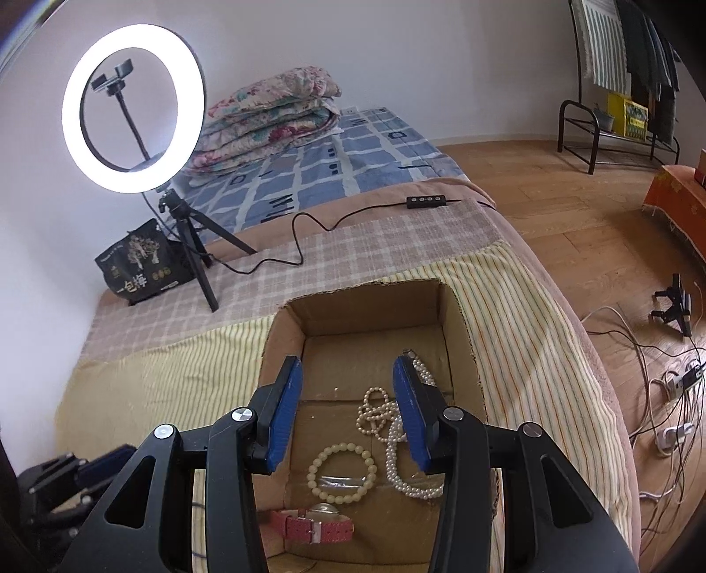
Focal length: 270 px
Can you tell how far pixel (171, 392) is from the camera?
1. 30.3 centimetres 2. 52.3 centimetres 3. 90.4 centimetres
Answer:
1
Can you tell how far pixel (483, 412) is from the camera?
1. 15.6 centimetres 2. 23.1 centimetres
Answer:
1
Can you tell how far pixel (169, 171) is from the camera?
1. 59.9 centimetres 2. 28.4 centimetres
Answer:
2
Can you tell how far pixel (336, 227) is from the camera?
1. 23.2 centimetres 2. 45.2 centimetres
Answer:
2
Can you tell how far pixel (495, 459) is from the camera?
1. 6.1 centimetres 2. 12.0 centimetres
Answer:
1
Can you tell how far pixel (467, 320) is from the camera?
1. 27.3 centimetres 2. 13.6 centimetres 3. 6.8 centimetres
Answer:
1
